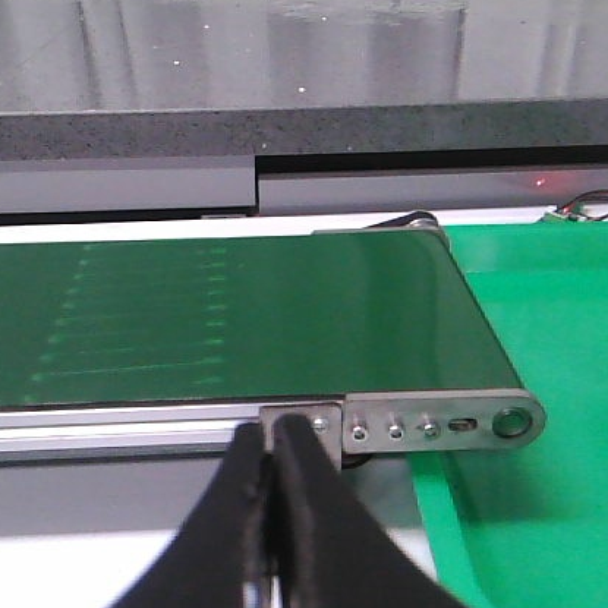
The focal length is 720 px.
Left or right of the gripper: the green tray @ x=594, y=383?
Right.
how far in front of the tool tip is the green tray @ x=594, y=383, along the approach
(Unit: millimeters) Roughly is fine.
Roughly 258 mm.
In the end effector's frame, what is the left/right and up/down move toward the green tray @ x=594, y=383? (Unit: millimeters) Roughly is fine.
175 mm right and 124 mm down.
